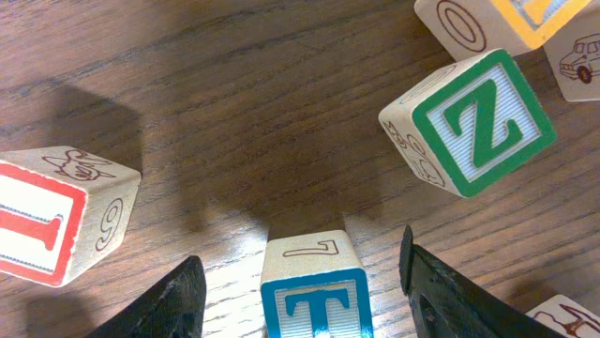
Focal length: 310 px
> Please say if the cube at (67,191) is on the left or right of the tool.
Easy: left.
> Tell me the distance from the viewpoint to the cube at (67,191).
7.8 cm, roughly.
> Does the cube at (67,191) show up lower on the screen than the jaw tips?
No.
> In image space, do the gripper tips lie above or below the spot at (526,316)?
In the camera image, the gripper tips are above the spot at (526,316).
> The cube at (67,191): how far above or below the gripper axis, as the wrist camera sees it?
A correction of 3.3 cm up.
